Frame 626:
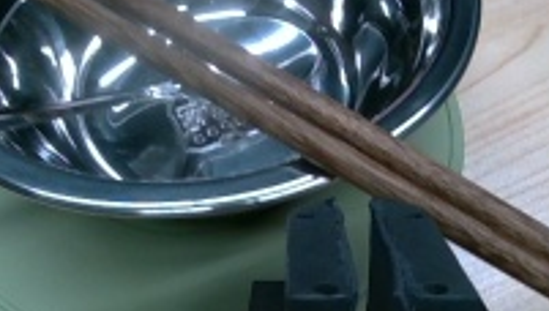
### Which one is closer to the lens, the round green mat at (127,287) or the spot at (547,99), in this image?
the round green mat at (127,287)

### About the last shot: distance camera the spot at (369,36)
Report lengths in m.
around 0.17 m

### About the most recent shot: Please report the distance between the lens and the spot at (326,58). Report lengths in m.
around 0.18 m

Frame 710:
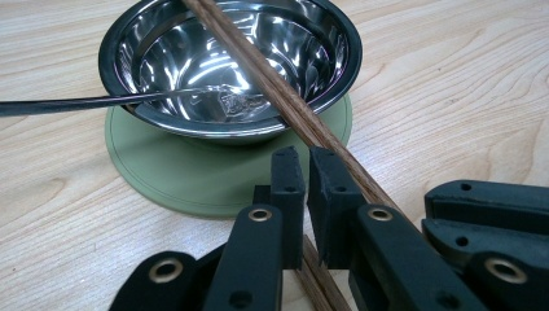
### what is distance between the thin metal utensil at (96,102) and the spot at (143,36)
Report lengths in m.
around 0.08 m

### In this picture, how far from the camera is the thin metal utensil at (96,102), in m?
around 0.11 m

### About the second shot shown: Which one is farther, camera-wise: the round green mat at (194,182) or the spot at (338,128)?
the spot at (338,128)

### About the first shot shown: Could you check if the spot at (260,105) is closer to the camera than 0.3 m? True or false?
true

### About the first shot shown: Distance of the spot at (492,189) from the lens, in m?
around 0.17 m

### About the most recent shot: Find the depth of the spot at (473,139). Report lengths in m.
around 0.18 m

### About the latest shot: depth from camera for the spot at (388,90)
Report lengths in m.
around 0.21 m

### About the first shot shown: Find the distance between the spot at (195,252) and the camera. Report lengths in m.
around 0.16 m

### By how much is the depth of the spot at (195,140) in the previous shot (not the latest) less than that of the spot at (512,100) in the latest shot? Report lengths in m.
0.03 m

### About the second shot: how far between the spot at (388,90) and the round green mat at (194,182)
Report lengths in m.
around 0.15 m

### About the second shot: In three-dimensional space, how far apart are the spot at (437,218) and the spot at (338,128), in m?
around 0.11 m

